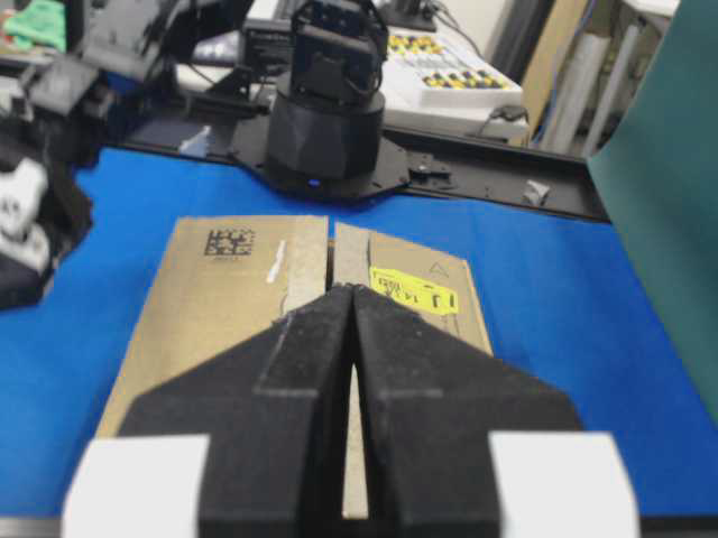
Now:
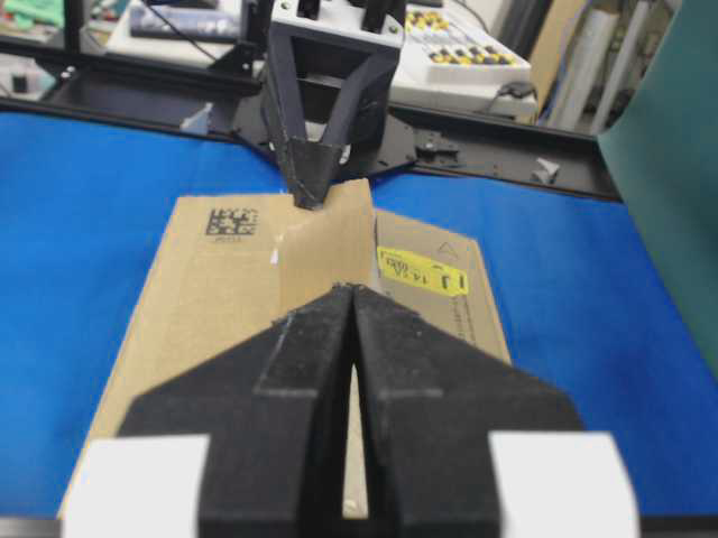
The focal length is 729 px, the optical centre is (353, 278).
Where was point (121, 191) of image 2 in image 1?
[121, 211]
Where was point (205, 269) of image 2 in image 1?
[204, 288]
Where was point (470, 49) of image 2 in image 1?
[463, 73]
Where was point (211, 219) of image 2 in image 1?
[209, 239]
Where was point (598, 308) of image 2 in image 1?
[586, 327]
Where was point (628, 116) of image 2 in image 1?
[617, 138]
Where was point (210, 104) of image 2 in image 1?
[208, 127]
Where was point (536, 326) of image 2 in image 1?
[526, 344]
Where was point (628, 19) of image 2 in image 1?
[619, 43]
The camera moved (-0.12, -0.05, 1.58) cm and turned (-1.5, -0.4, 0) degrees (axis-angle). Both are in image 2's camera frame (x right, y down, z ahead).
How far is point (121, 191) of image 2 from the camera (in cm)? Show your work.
Same point in image 1: (121, 211)
Lens distortion: small
Corrected for the turn = (121, 211) rotated by (1.5, 0.4, 0) degrees = (126, 192)
Shift in x = 126 − 121 = 5 px, too small to triangulate
Estimated depth ≈ 67.7 cm
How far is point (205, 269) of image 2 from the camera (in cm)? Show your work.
Same point in image 1: (204, 288)
Lens distortion: small
Corrected for the turn = (204, 288) rotated by (1.5, 0.4, 0) degrees = (209, 269)
Shift in x = 209 − 205 = 4 px, too small to triangulate
Estimated depth ≈ 41.8 cm
